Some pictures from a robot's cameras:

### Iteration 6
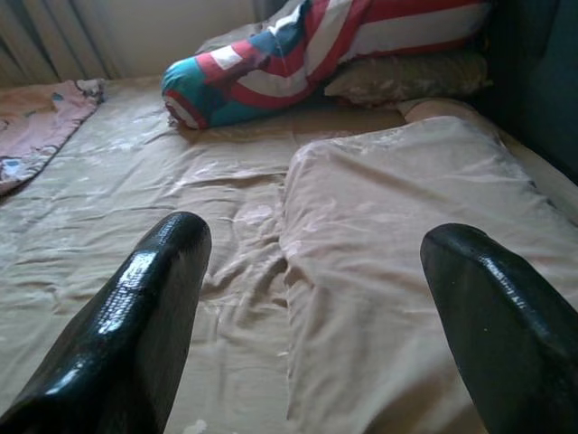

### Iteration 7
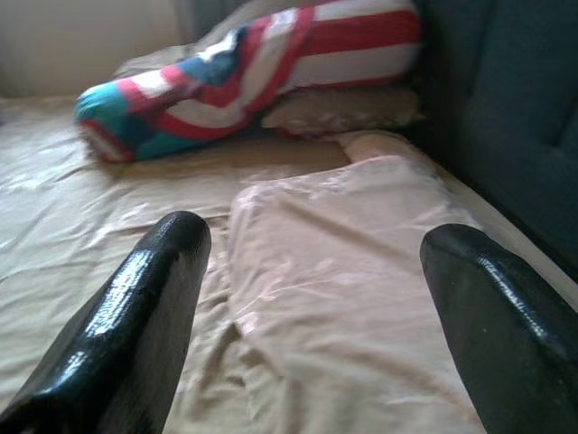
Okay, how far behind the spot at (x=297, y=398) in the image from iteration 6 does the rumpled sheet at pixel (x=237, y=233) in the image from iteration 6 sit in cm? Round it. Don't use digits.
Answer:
Thirty-five centimetres.
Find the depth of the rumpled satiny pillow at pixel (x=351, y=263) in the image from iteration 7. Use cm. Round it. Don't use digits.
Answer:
Forty-eight centimetres.
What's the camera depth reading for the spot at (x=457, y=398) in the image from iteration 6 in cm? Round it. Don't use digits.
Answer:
Twenty-nine centimetres.
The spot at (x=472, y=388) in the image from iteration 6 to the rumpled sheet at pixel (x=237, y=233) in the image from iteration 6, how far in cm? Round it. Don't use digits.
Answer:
Sixty-two centimetres.
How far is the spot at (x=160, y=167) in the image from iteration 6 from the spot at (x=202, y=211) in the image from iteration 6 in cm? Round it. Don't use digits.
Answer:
Twenty-two centimetres.
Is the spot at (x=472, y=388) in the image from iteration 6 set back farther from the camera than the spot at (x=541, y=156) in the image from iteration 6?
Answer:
Nope.
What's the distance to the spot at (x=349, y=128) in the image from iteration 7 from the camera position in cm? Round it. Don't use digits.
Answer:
Ninety-four centimetres.
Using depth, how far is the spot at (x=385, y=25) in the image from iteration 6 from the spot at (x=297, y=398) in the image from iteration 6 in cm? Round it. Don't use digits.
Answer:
Eighty-one centimetres.
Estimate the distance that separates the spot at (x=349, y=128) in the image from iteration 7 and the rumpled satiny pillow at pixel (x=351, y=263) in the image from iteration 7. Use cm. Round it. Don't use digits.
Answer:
Fifty-five centimetres.
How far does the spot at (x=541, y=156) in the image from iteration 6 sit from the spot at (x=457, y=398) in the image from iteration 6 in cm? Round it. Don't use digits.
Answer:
Sixty-six centimetres.
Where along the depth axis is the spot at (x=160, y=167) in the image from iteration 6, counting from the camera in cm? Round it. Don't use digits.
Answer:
Eighty-eight centimetres.
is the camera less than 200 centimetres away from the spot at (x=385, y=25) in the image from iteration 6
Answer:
Yep.
